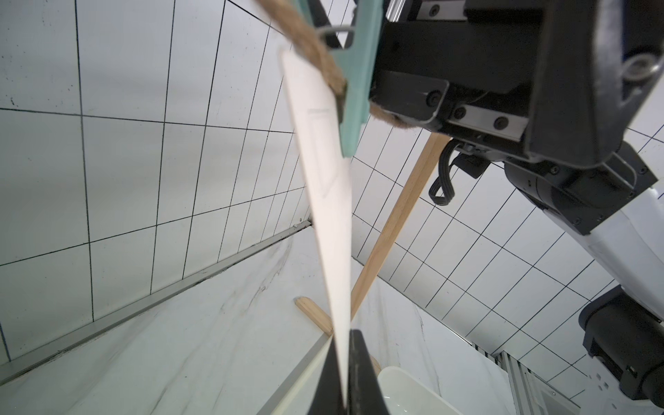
Operator: Tell me which of pixel (421, 124) and pixel (216, 244) sits nearer to the lens.
Robot: pixel (421, 124)
Operator: Tell me which of pixel (121, 61) and pixel (195, 61) sits nearer to the lens.
Robot: pixel (121, 61)
Operator: Tell me which of pixel (255, 251) and pixel (223, 272) sits nearer to the lens.
Robot: pixel (223, 272)
Operator: Depth of pixel (131, 139) from the viewer (cm)? Number only.
Robot: 29.0
